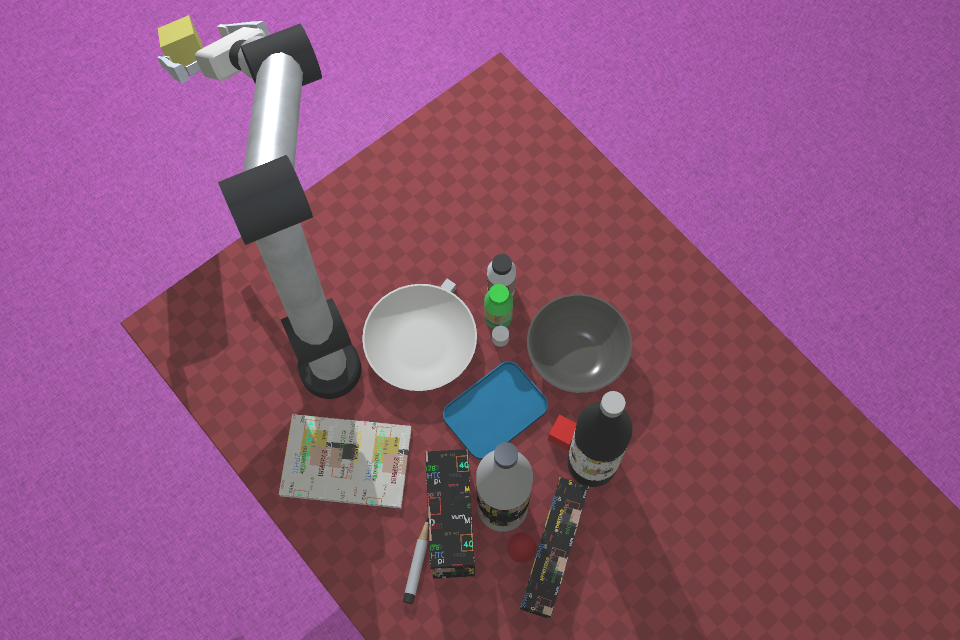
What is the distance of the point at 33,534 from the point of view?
235.5cm

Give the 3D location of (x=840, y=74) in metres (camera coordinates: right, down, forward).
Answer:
(0.873, -0.594, 2.757)

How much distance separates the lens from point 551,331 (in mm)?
1782

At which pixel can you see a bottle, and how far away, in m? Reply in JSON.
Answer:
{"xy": [600, 440], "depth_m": 1.512}

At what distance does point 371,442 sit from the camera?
1.720 metres

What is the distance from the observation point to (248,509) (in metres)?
2.372

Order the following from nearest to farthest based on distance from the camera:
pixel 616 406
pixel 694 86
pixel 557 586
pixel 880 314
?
pixel 616 406, pixel 557 586, pixel 880 314, pixel 694 86

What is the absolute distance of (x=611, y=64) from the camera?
2.770m

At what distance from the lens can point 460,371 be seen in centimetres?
173.7

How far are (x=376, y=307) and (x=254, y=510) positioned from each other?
0.788m

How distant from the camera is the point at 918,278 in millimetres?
2559

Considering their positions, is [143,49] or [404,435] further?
[143,49]

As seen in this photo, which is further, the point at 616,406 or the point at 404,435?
the point at 404,435

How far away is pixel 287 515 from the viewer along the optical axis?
1691 millimetres

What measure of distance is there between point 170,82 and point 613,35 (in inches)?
42.74

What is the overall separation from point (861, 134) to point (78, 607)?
80.05 inches

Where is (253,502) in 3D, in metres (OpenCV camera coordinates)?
(-0.473, 0.381, 2.378)

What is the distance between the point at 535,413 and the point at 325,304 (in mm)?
407

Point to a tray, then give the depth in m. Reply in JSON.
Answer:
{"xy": [495, 409], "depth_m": 1.747}
